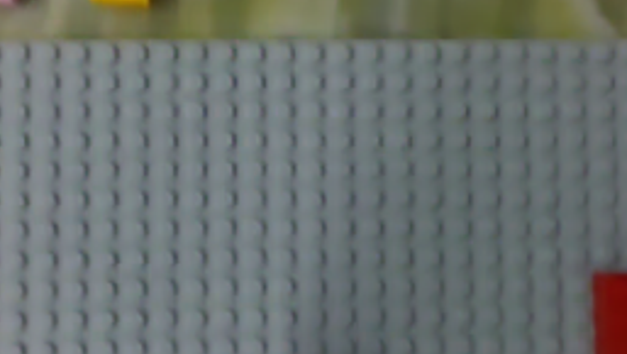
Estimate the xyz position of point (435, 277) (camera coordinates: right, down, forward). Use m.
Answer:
(0.033, 0.027, 0.300)

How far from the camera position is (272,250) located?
298mm

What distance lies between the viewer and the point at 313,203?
11.73 inches

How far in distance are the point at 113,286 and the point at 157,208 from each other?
2.4cm

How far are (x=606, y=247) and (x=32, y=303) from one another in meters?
0.15

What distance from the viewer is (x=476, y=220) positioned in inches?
11.92

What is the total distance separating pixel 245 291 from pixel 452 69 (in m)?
0.08

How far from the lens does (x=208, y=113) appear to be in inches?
11.73

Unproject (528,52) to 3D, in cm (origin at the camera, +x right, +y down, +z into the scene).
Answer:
(5.9, -3.4, 30.4)

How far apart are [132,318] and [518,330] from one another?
0.340ft

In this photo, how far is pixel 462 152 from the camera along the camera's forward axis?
11.94 inches

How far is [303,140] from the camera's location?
0.30m

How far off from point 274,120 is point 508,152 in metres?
0.07

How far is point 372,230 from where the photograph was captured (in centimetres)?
29.9

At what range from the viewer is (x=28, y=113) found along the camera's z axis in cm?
29.4

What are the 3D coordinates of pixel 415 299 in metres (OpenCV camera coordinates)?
(0.028, 0.033, 0.301)

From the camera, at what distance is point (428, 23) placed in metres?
0.30
